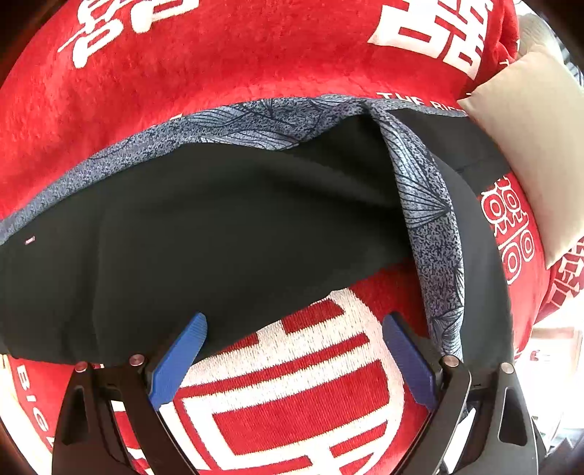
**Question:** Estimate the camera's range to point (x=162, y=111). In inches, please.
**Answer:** 7.3 in.

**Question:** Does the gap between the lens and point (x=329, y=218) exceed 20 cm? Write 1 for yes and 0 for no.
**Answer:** 0

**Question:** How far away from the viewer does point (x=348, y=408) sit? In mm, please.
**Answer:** 124 mm.

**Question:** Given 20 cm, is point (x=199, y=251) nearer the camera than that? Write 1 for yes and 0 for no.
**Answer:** 1

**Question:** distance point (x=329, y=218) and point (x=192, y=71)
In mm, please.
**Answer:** 205 mm.

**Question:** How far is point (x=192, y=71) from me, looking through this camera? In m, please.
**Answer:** 0.157 m.

